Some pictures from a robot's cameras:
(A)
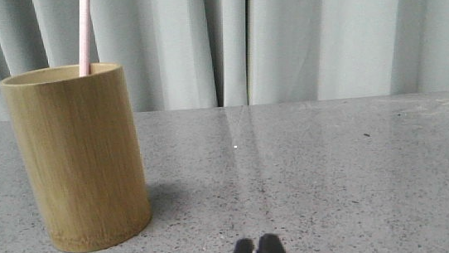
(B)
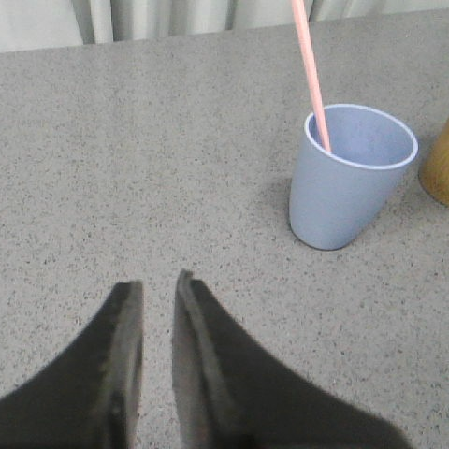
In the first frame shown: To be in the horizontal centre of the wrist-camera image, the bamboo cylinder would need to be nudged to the right.
